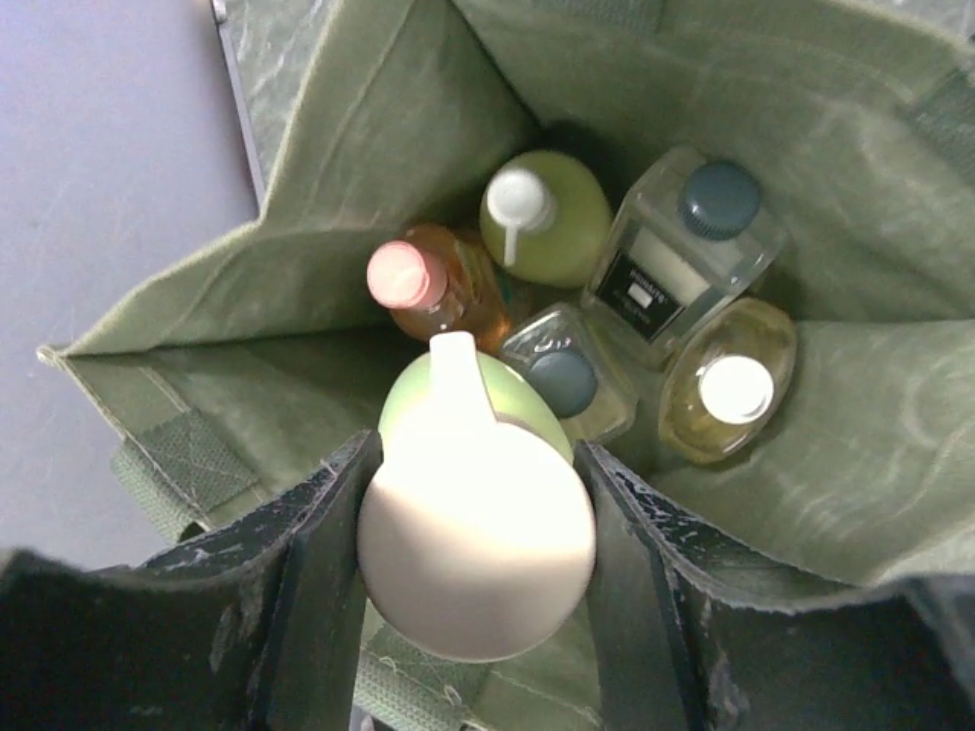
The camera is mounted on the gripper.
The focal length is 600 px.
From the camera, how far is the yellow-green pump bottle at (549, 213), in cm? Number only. 31.5
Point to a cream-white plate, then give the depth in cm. Not visible.
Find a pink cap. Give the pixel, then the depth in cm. (434, 291), 30.0 cm
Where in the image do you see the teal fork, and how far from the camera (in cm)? Teal fork not found.
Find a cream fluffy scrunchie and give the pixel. Not in frame.
